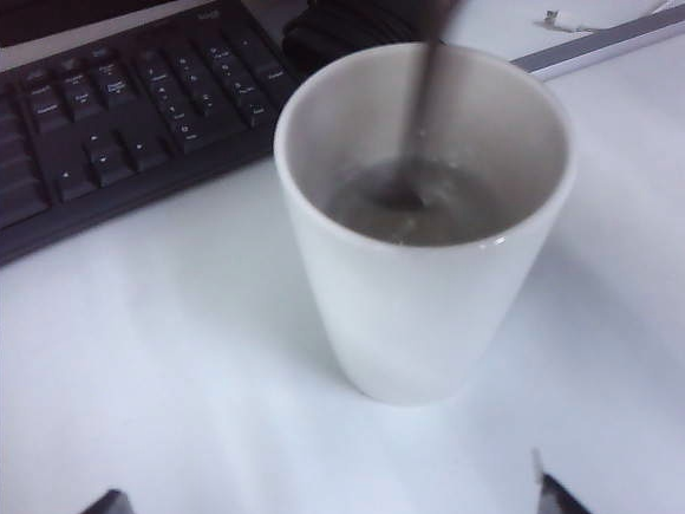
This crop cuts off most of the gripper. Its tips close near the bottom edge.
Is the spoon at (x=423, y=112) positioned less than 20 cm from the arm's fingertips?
Yes.
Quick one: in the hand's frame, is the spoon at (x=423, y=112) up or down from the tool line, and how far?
4.4 cm up.
